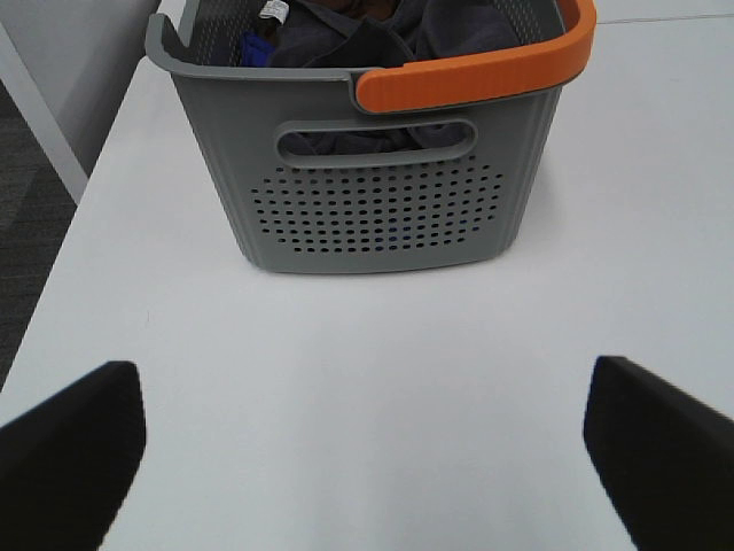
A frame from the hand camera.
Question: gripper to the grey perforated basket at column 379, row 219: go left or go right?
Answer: right

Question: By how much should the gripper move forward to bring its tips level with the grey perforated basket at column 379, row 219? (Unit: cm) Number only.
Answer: 27.7

